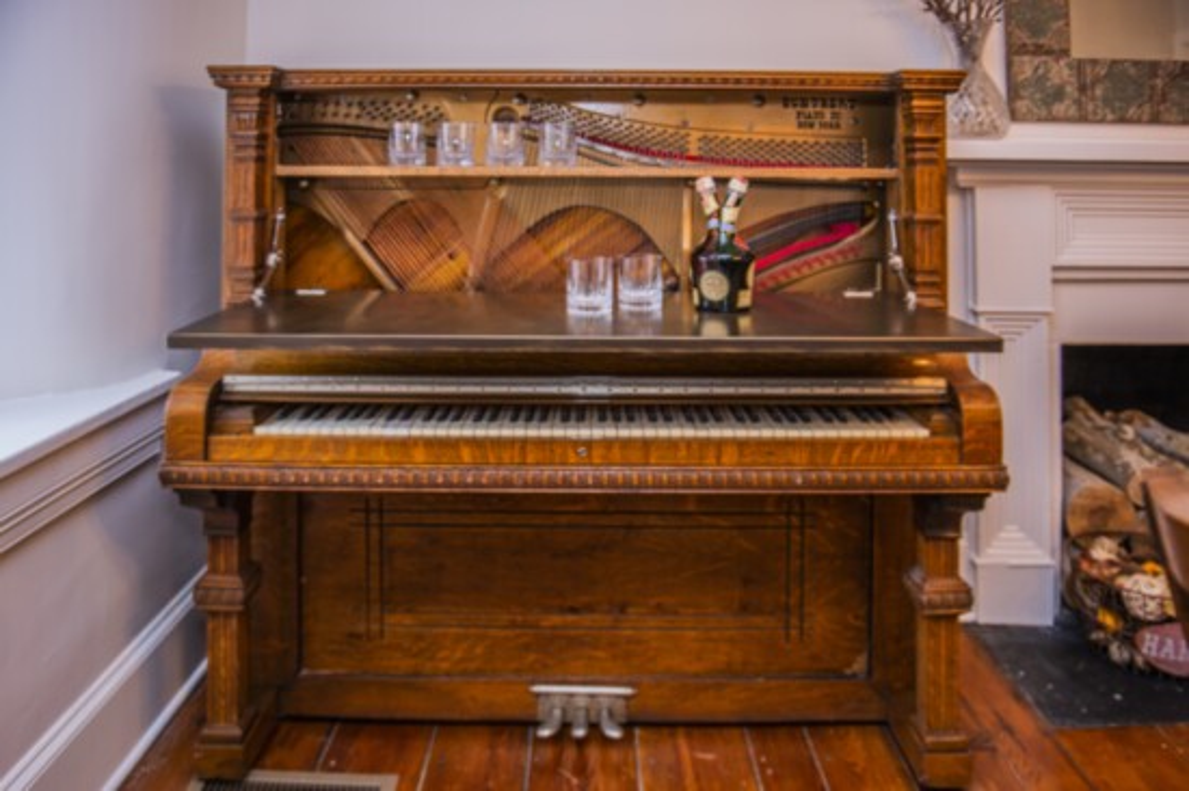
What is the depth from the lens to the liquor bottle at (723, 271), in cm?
231.4
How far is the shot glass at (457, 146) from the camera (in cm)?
253.9
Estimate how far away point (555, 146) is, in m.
2.561
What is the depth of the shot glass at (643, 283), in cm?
235.7
